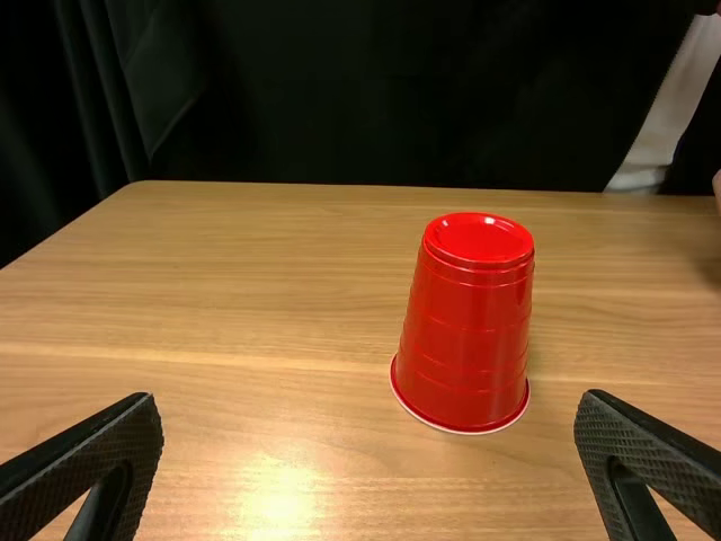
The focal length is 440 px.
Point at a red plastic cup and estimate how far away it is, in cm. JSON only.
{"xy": [459, 380], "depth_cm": 25.7}
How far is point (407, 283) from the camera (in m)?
0.412
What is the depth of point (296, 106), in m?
0.614
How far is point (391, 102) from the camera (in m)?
0.598
